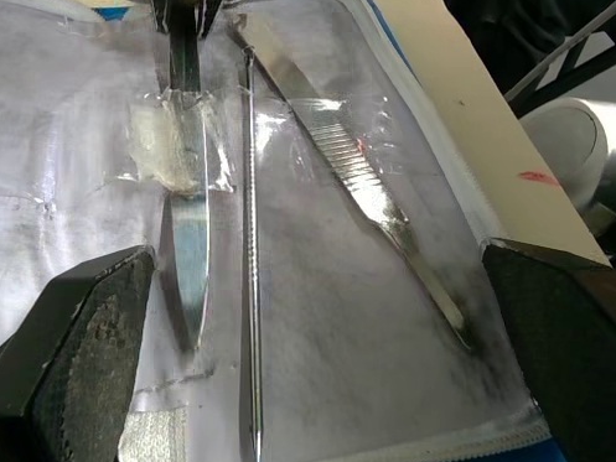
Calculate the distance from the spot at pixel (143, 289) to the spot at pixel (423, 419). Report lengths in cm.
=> 5.5 centimetres
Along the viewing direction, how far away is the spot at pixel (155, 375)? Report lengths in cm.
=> 8.8 centimetres
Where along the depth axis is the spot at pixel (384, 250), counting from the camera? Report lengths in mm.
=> 107 millimetres
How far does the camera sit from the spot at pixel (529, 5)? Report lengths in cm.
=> 71.4 centimetres
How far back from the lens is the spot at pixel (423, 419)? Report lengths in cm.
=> 8.6 centimetres
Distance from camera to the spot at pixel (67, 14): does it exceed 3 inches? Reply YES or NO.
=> YES
